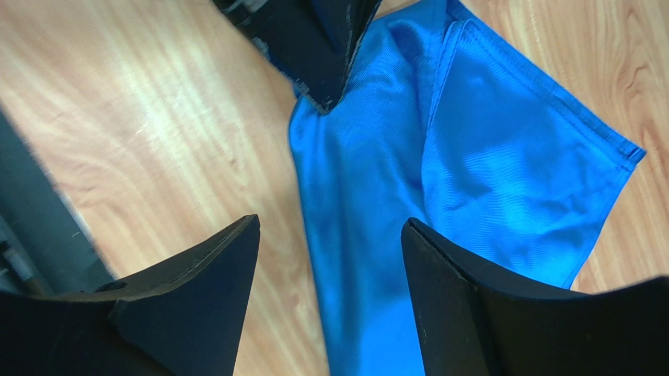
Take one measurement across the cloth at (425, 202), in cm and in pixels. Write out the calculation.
True size ≈ 22.0 cm
Endpoints: (323, 330), (535, 67)
Size in pixels = √((535 - 323)² + (330 - 67)²) = 338 px
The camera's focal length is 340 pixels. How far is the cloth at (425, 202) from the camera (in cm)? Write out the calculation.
Depth = focal length × true size / size in pixels = 340 × 22.0 / 338 = 22.1 cm
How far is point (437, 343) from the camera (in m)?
0.098
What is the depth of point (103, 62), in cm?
16.5
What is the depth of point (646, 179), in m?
0.256
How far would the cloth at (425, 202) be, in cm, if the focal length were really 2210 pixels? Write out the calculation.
Depth = focal length × true size / size in pixels = 2210 × 22.0 / 338 = 143.8 cm
